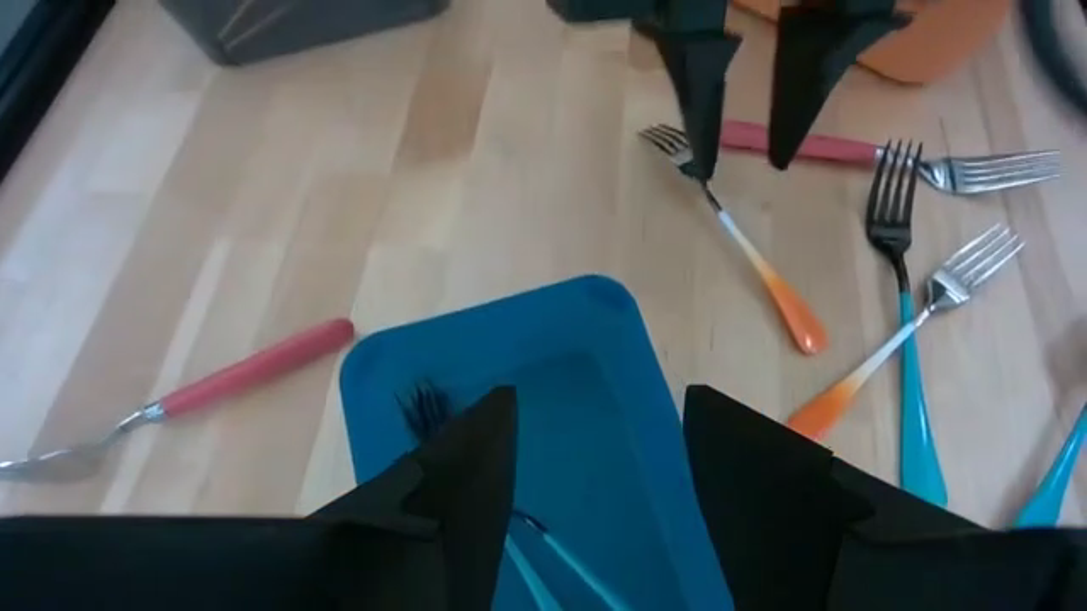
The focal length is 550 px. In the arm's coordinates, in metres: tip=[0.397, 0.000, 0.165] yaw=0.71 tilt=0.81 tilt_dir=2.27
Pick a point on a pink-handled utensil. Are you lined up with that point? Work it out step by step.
Pink-handled utensil: at (65, 465)
Where the gripper would land, going straight down: (569, 509)
Error right in the picture ≈ -0.251 m
Error up in the picture ≈ 0.021 m
Picture right, in the arm's axes = (cos(yaw), sin(yaw)) = (cos(0.71), sin(0.71)) = (0.758, 0.652)
Picture up, in the arm's axes = (-sin(yaw), cos(yaw)) = (-0.652, 0.758)
Move = error right × picture right + error up × picture up = -0.251 × (0.758, 0.652) + 0.021 × (-0.652, 0.758) = (-0.204, -0.148) m
Target = tip + move = (0.397, 0.000) + (-0.204, -0.148) = (0.193, -0.148) m
Length of the move = √((-0.204)² + (-0.148)²) = 0.252 m
Lined up (within 0.02 m)? 0.252 ≥ 0.02, so no
